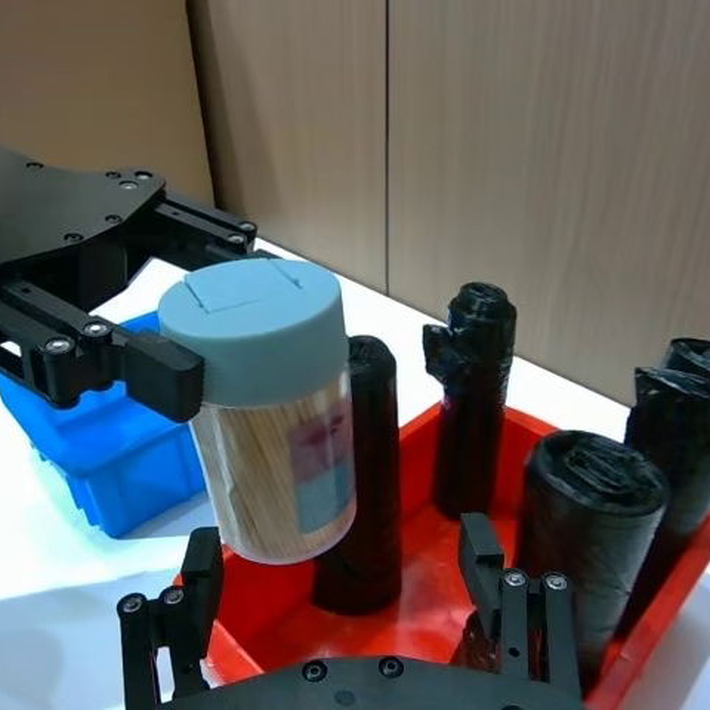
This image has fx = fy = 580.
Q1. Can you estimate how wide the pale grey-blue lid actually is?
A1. 4.2 centimetres

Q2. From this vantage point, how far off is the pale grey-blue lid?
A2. 14.1 centimetres

